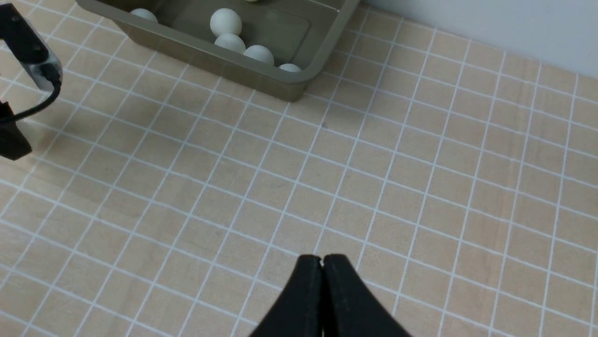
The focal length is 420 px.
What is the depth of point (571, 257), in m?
0.460
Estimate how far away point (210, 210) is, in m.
0.473
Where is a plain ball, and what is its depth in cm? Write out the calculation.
Position in the image: (225, 20)
Edges: (209, 23), (240, 20)
Apparent size = sqrt((240 - 209)**2 + (23 - 20)**2) = 31 px
Real size ~ 4.0 cm
Distance = focal length * real size / apparent size = 420 * 4.0 / 31 = 54.2 cm
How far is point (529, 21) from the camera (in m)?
0.526
